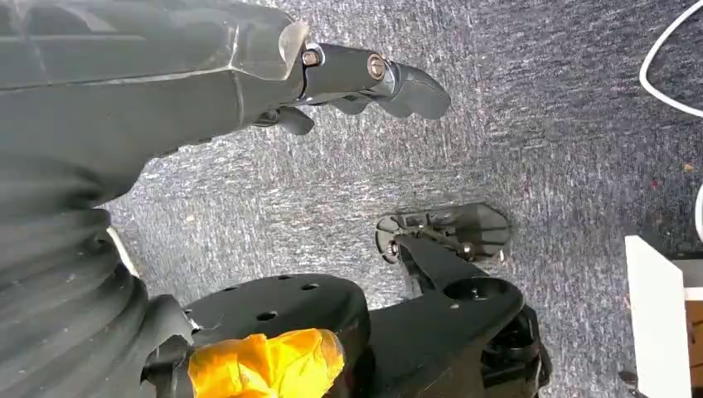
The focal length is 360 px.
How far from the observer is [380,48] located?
1.894 ft

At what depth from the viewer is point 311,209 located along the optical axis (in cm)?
70.2

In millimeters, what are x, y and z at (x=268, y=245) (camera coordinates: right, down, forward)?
(-193, 98, 770)

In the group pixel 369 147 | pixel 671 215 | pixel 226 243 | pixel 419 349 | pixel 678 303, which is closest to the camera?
pixel 419 349

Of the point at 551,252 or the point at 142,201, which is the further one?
the point at 142,201

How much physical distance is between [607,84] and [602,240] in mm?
211

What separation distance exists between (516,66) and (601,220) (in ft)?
0.810

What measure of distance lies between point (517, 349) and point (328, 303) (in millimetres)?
126

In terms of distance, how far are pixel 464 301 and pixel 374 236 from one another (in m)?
0.422

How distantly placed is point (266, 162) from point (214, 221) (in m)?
0.219

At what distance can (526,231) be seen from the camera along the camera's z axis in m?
0.537

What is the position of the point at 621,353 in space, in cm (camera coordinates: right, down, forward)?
(38.6, 22.4, 51.2)

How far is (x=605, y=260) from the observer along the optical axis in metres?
0.498

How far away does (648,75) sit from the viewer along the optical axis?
44.0cm

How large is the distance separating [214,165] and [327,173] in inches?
11.41

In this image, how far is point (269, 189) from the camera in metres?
0.737

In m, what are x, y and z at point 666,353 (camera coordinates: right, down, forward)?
(0.361, 0.179, 0.409)

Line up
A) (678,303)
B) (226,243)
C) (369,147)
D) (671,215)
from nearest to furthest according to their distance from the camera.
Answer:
(678,303)
(671,215)
(369,147)
(226,243)

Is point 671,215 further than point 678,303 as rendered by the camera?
Yes

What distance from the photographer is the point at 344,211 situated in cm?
67.0

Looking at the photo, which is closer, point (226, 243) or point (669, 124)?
point (669, 124)

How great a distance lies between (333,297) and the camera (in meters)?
0.160

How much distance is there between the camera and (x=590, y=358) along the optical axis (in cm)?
53.1
